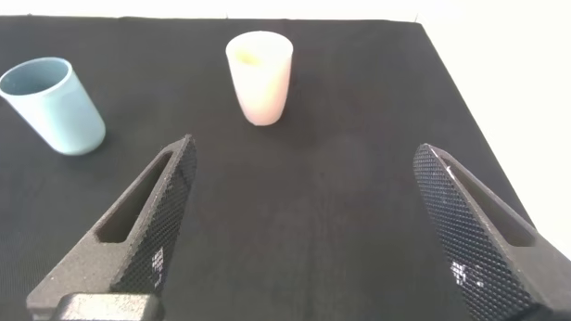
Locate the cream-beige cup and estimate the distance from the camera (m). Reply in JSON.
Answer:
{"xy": [260, 76], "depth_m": 0.347}

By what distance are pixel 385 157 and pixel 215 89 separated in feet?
0.898

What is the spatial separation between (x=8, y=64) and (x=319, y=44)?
0.543 meters

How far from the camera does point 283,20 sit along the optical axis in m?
0.619

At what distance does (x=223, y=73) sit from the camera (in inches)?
19.61

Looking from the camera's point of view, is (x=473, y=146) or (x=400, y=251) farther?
(x=473, y=146)

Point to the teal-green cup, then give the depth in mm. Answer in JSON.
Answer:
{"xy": [54, 105], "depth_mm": 323}

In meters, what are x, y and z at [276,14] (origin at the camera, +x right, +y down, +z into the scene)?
(-0.019, -0.308, 0.637)

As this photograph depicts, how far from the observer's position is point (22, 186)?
1.161ft

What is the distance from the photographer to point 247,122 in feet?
1.393

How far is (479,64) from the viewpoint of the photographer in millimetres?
545

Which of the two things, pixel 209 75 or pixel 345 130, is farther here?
pixel 209 75

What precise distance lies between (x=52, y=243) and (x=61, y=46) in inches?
16.34

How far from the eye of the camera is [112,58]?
52.4 cm

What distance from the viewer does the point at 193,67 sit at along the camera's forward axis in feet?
1.668

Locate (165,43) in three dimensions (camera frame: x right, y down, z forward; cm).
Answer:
(-22.2, -21.7, 55.6)

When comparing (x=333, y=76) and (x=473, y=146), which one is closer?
(x=473, y=146)

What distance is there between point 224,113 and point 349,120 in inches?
7.09

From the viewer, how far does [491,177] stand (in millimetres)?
366
